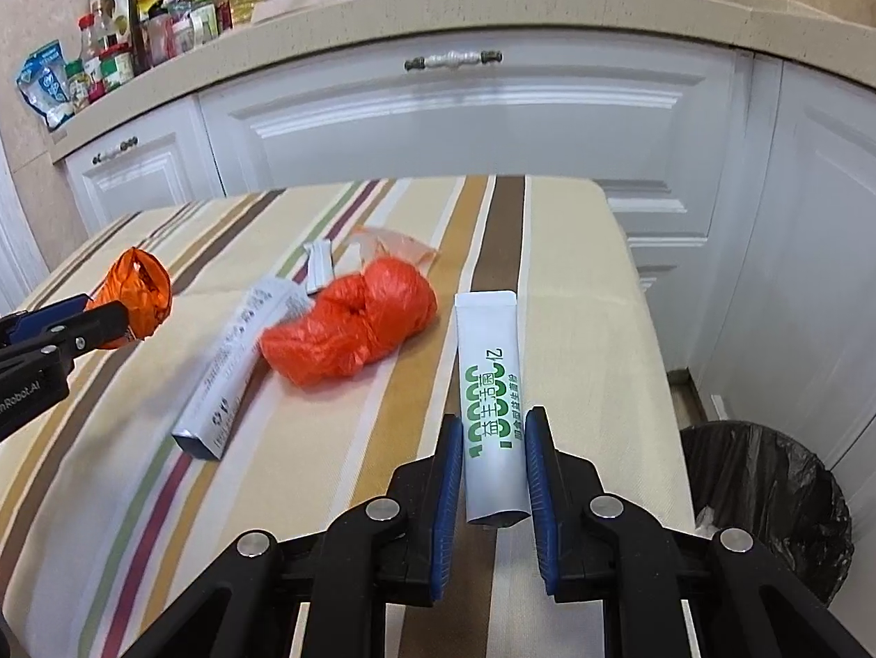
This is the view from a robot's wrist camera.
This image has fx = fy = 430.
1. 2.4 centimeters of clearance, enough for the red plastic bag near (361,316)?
no
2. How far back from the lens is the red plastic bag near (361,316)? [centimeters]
21.1 centimeters
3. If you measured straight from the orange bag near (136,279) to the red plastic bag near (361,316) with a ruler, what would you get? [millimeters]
126 millimeters
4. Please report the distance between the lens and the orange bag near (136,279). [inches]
6.3 inches
